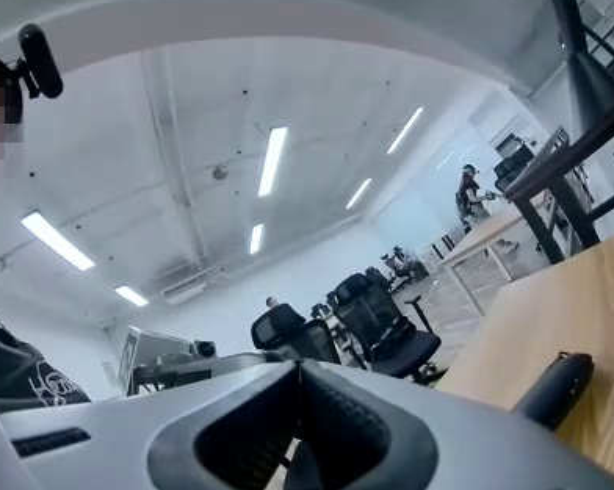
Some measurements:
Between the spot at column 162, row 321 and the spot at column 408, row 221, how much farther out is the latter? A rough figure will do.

1.2 metres.

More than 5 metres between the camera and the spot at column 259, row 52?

No.

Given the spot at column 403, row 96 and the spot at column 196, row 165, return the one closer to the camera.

The spot at column 196, row 165.

